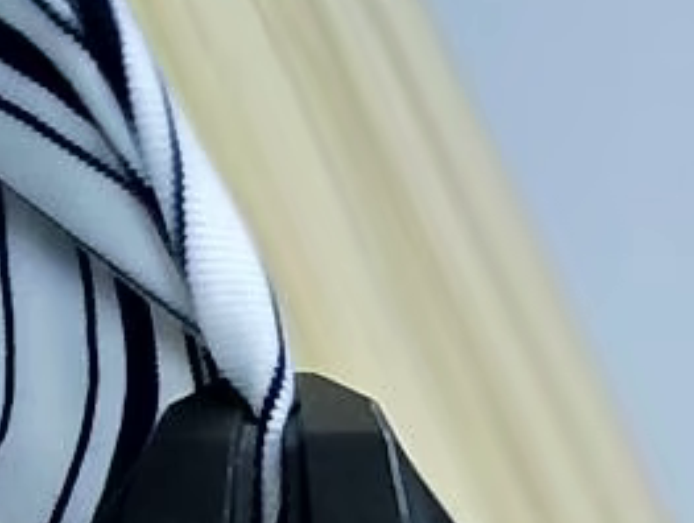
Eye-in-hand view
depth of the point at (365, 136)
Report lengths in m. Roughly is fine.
The point at (365, 136) sits 0.52 meters from the camera.
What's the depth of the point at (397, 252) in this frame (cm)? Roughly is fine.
The camera is separated from the point at (397, 252) by 47 centimeters.
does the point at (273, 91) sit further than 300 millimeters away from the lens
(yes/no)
Yes
